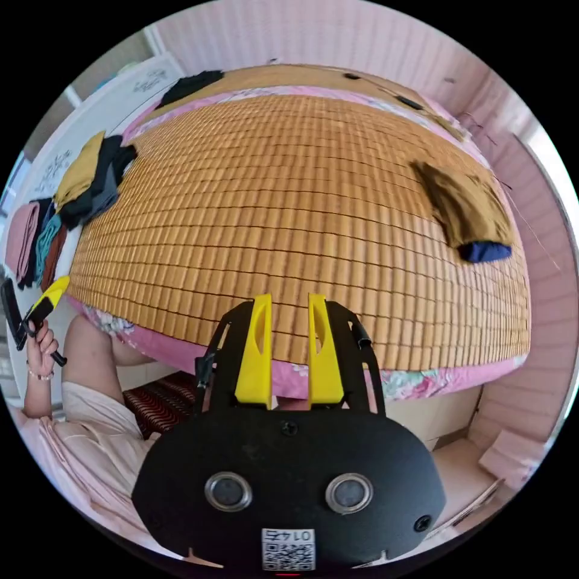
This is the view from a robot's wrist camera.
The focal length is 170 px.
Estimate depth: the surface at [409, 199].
Approximately 11.5 inches.
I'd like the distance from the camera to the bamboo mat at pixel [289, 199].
Approximately 11.7 inches.
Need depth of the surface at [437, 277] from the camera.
Approximately 10.3 inches.
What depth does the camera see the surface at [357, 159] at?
Approximately 12.3 inches.
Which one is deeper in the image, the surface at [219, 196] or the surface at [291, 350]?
The surface at [219, 196].
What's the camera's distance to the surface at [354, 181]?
Approximately 11.8 inches.
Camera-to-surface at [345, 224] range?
Approximately 11.2 inches.
